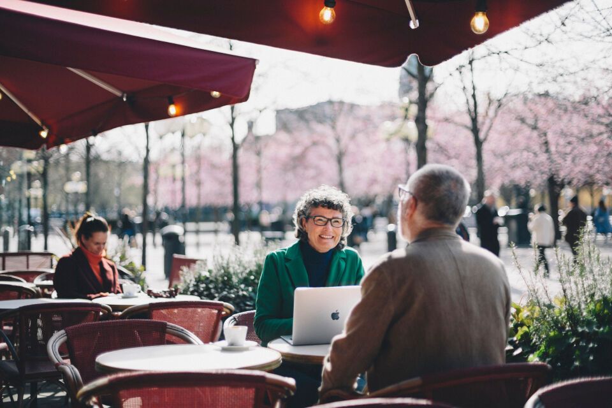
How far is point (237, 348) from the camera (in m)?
3.21
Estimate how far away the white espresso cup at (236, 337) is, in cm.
325.6
